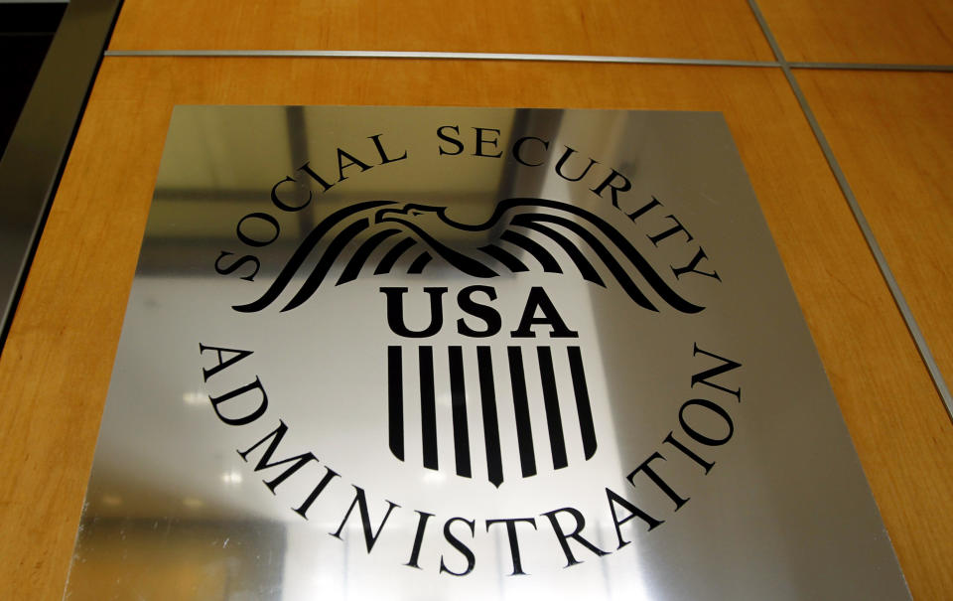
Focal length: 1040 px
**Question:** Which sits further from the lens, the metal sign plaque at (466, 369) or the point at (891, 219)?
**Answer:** the point at (891, 219)

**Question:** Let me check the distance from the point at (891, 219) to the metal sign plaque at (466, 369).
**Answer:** roughly 46.0 cm

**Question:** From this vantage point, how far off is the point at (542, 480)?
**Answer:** roughly 82.7 cm

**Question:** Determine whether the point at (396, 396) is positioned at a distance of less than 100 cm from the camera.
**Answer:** yes

